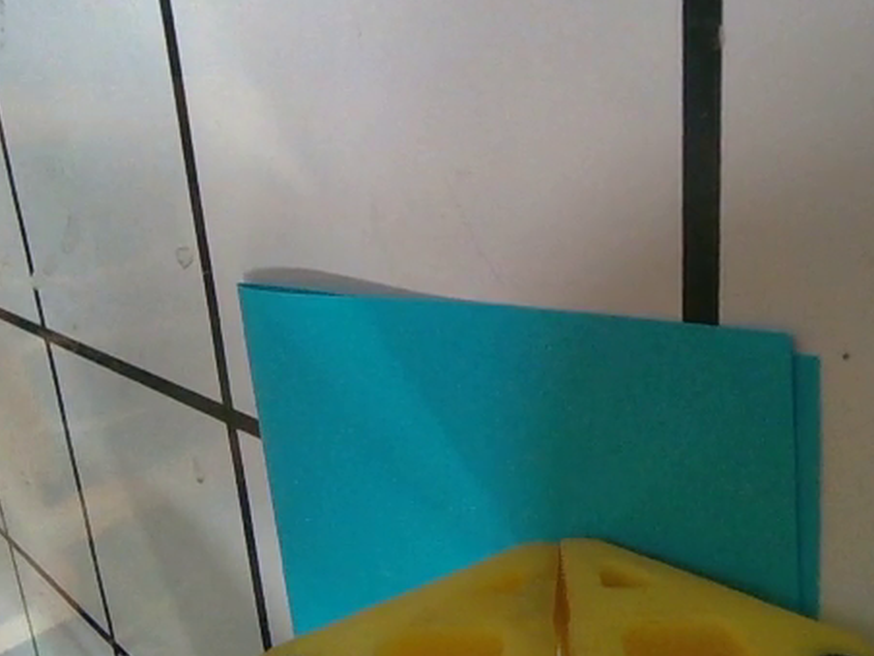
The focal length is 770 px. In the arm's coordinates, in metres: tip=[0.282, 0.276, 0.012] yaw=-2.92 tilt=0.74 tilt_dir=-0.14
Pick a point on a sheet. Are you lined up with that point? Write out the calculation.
Sheet: at (528, 436)
Spot straight below the gripper: (570, 574)
Gap right in the picture ≈ -0.005 m
Gap up in the picture ≈ 0.018 m
Picture right, in the arm's axes = (cos(yaw), sin(yaw)) = (cos(-2.92), sin(-2.92)) = (-0.976, -0.220)
Picture up, in the arm's axes = (-sin(yaw), cos(yaw)) = (0.220, -0.976)
Move = gap right × picture right + gap up × picture up = -0.005 × (-0.976, -0.220) + 0.018 × (0.220, -0.976) = (0.009, -0.016) m
Target = tip + move = (0.282, 0.276) + (0.009, -0.016) = (0.291, 0.260) m
Distance to move = √(0.009² + (-0.016)²) = 0.018 m
Lined up (within 0.02 m)? 0.018 < 0.02, so yes
